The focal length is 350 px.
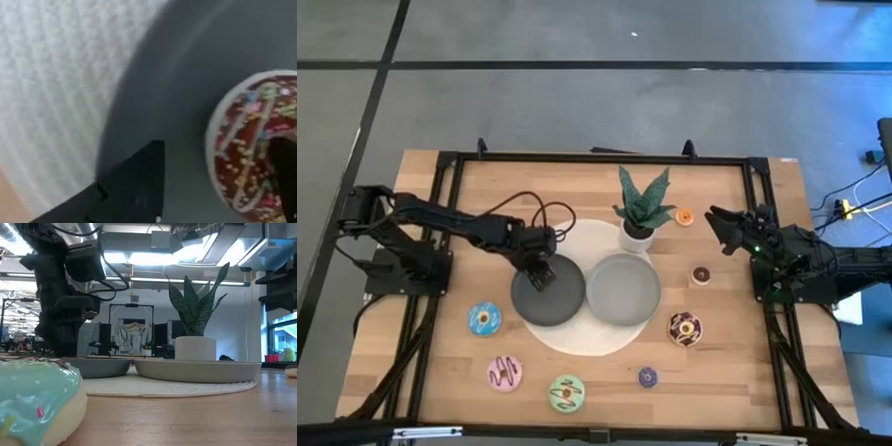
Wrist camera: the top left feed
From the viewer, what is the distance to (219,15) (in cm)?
11.3

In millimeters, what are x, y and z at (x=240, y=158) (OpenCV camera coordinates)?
(26, 13, 99)

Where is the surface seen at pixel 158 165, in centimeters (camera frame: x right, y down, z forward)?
(0.3, 1.4, 9.1)

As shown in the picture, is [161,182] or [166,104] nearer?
[161,182]

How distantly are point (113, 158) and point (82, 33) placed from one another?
0.041m

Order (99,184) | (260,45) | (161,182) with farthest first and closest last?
(260,45), (161,182), (99,184)

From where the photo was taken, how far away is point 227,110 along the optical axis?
101mm

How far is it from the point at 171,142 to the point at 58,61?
0.045 m

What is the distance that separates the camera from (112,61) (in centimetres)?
11.3

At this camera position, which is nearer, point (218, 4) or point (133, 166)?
point (133, 166)

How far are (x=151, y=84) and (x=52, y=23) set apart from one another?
0.036 m

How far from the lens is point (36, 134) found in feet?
0.387

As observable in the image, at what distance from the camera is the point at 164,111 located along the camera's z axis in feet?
0.382

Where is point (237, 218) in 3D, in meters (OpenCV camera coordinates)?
(0.033, 0.039, 0.127)

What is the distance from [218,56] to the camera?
0.376ft

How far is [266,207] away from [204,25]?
0.060 meters

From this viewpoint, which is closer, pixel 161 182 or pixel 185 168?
pixel 161 182

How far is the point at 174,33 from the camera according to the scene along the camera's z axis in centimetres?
11.3

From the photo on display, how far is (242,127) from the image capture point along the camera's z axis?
97 mm

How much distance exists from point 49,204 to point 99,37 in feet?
0.192

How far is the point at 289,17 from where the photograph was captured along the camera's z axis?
11.5 cm

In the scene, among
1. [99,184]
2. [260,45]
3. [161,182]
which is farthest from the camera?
[260,45]
